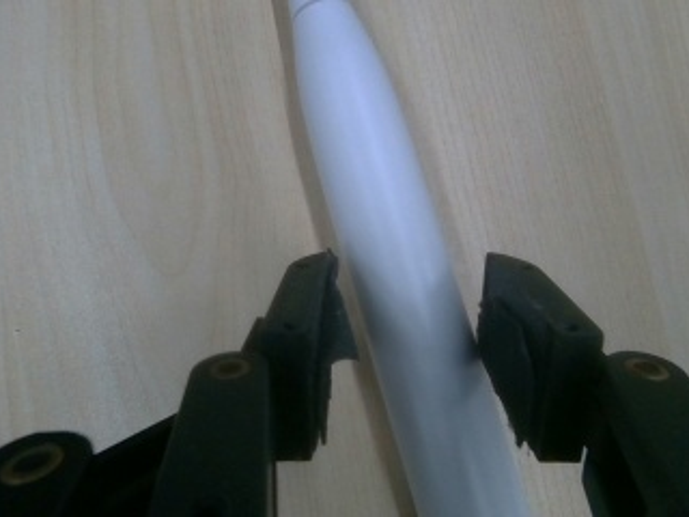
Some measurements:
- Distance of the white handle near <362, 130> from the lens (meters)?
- About 0.09 m.
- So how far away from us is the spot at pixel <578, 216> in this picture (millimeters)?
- About 128 mm.
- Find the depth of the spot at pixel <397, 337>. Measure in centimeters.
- About 9 cm.
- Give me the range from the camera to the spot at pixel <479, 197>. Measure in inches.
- About 5 in.
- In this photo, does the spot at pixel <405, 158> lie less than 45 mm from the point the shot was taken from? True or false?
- False.
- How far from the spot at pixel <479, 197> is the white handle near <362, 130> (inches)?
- About 2 in.
